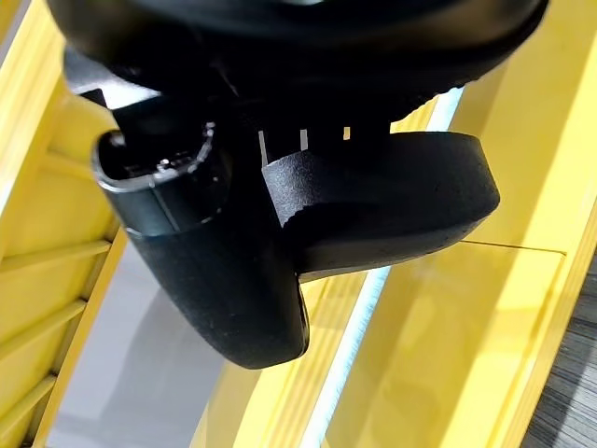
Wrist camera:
> Which is nearer in depth, pixel (14, 165) or pixel (537, 412)?
pixel (14, 165)
> Please report the distance between the lens and pixel (409, 281). (Unit: centimeters) Round it.
74 cm
> Roughly how far is pixel (491, 216) from pixel (419, 352) in the actual scene, in centimeters? Round it.
34 cm
> depth from camera for pixel (491, 216)
(Unit: centimeters) Round it.
60 cm
> Looking at this photo, is pixel (419, 352) or pixel (490, 366) farther from where the picture was taken?
pixel (419, 352)
> Guess how far pixel (394, 341) is from the lens. (Unit: centimeters) Round it.
71 cm
> how far is pixel (409, 281) from pixel (490, 366) in real life
(Unit: centimeters) Round it.
28 cm
